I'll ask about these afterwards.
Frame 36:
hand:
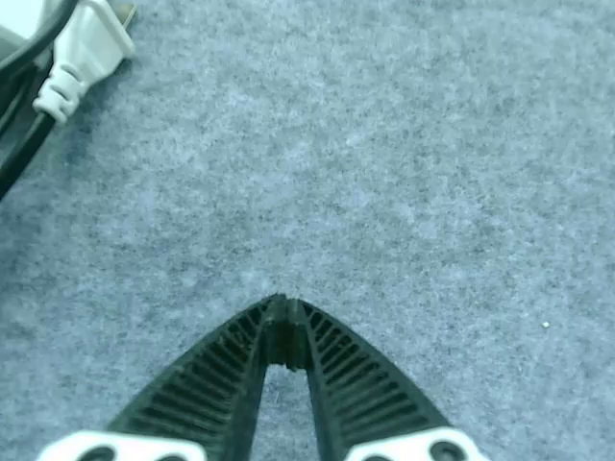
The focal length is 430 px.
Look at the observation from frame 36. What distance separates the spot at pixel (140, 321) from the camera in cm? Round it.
14
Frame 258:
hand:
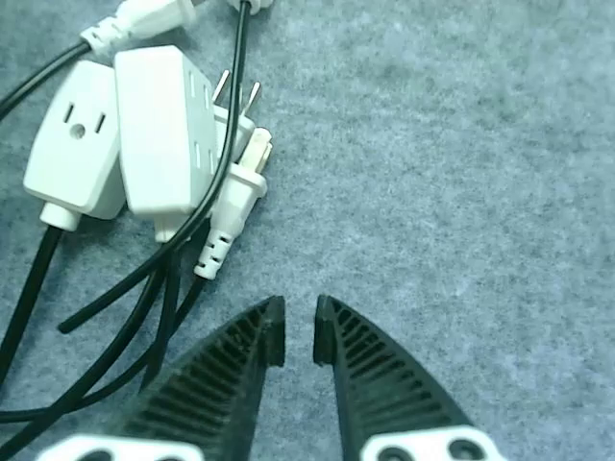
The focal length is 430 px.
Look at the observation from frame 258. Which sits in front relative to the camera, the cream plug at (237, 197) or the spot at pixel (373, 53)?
cream plug at (237, 197)
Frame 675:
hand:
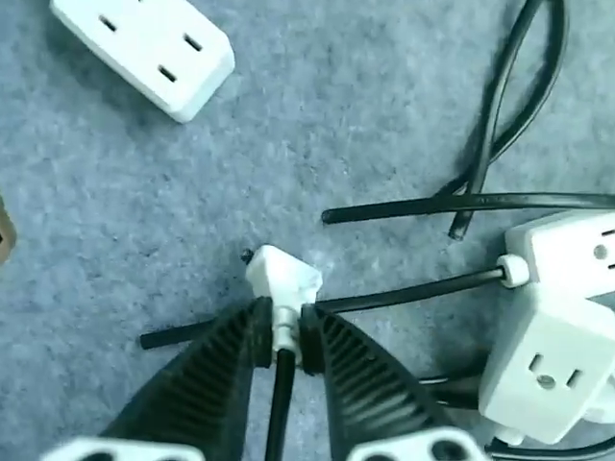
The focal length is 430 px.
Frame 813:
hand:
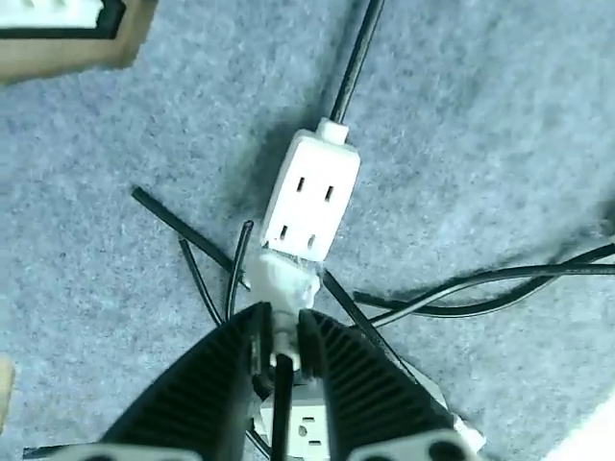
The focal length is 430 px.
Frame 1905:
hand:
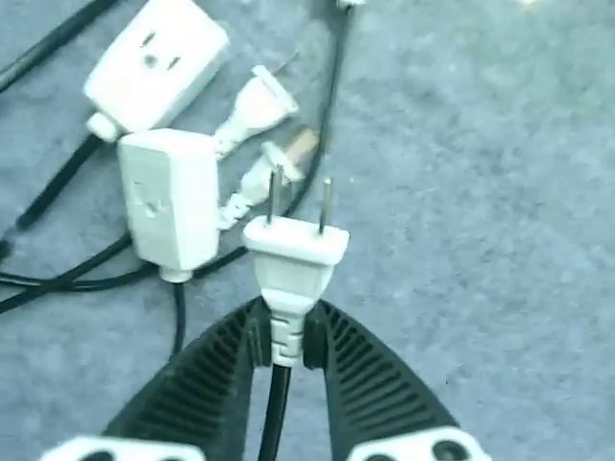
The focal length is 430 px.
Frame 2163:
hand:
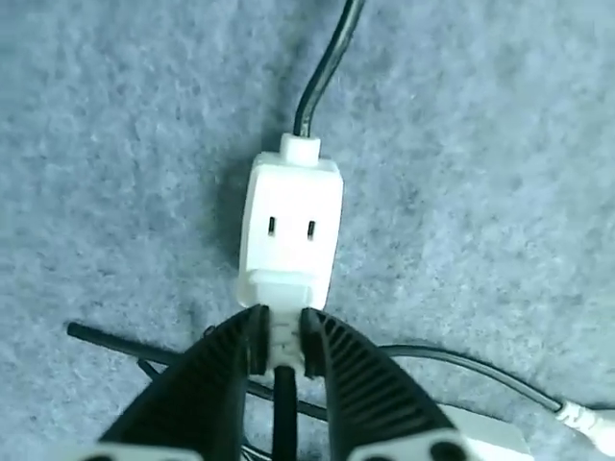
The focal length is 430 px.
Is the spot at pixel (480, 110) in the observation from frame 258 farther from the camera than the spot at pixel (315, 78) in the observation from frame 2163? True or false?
True
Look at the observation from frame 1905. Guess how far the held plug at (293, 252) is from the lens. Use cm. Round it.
11
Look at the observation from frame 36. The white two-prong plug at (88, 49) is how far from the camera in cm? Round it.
13
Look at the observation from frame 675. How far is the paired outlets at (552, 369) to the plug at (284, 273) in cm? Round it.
9
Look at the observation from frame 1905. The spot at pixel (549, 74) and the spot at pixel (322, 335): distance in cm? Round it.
16
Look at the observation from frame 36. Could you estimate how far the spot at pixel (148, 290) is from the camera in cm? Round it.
14
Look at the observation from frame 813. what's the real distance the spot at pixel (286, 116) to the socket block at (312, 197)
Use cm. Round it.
4
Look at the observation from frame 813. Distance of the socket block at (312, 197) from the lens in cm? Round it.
17
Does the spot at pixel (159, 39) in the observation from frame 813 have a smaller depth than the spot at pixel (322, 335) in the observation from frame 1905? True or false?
False
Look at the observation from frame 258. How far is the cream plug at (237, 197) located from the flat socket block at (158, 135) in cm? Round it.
3
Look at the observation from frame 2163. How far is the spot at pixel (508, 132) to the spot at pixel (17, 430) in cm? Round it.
22
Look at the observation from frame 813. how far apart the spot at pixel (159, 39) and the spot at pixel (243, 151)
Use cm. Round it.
5
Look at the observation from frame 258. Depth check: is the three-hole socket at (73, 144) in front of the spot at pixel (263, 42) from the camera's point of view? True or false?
True
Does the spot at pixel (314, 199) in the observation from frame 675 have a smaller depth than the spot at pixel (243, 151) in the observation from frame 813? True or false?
True
